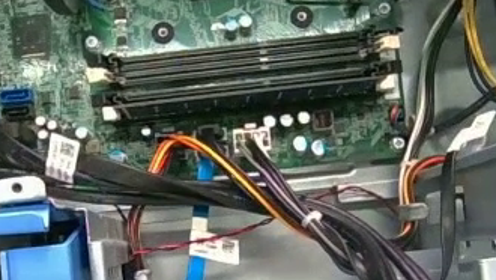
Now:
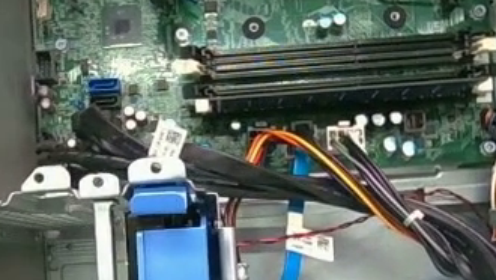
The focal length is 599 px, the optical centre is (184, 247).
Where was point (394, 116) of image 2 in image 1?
[302, 116]
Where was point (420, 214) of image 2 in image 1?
[317, 215]
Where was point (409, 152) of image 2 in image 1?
[319, 151]
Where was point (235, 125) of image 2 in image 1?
[145, 131]
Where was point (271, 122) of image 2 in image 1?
[179, 127]
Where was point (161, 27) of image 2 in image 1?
[71, 36]
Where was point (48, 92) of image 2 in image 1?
out of view
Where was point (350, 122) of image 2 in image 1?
[257, 124]
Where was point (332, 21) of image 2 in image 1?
[239, 24]
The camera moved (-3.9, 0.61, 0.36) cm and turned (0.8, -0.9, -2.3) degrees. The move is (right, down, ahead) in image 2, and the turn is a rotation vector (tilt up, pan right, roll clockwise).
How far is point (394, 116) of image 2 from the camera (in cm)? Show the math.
Match in image 1: (302, 116)
Lens distortion: small
With the camera's turn undone = (302, 116) rotated by (-0.8, 0.9, 2.3) degrees = (316, 129)
Disparity in x = 316 - 394 = -78 px
Pixels from centre = 316 - 184 = 132 px
Depth = (focal length * move right - pixels from centre * move ahead) / disparity = (599 * (-3.9) - 132 * 0.36) / (-78) = (-2336.1 - 47.52) / (-78) = -2383.62 / (-78) = 30.6 cm
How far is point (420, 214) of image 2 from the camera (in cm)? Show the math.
Match in image 1: (317, 215)
Lens distortion: small
With the camera's turn undone = (317, 215) rotated by (-0.8, 0.9, 2.3) degrees = (328, 229)
Disparity in x = 328 - 420 = -92 px
Pixels from centre = 328 - 184 = 144 px
Depth = (focal length * move right - pixels from centre * move ahead) / disparity = (599 * (-3.9) - 144 * 0.36) / (-92) = (-2336.1 - 51.84) / (-92) = -2387.94 / (-92) = 26.0 cm
